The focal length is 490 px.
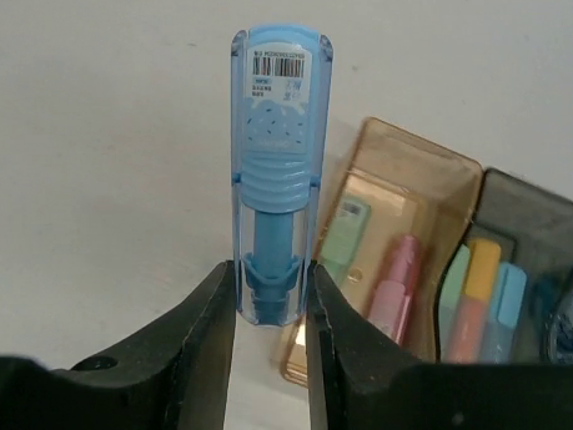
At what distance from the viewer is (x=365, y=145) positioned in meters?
0.309

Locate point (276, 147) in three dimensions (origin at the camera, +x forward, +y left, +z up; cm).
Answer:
(12.7, 0.3, 1.7)

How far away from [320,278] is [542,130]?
342 mm

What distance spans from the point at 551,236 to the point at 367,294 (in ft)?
0.418

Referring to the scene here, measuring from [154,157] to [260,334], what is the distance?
137 millimetres

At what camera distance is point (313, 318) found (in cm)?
10.6

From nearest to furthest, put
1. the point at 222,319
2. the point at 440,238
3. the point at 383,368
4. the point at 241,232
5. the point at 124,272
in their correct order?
the point at 383,368
the point at 222,319
the point at 241,232
the point at 124,272
the point at 440,238

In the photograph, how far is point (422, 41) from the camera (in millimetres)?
395

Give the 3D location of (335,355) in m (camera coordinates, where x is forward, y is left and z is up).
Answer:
(0.082, -0.008, -0.024)

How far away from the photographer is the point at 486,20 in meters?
0.413

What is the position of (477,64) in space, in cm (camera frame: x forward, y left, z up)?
(40.0, -15.7, 12.4)

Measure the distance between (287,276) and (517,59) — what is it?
1.197ft

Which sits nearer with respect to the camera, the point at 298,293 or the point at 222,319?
the point at 222,319

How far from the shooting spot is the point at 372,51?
38.4 cm

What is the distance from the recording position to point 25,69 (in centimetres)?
33.0

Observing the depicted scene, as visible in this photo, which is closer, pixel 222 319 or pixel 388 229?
pixel 222 319

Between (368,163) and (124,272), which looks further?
(368,163)

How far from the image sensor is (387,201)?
1.154 ft

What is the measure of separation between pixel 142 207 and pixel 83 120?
0.073 m

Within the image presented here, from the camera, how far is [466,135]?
1.246 feet

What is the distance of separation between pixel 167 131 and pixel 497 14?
0.979ft

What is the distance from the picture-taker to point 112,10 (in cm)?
35.3

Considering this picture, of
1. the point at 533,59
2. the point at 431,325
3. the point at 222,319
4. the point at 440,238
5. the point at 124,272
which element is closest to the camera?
the point at 222,319
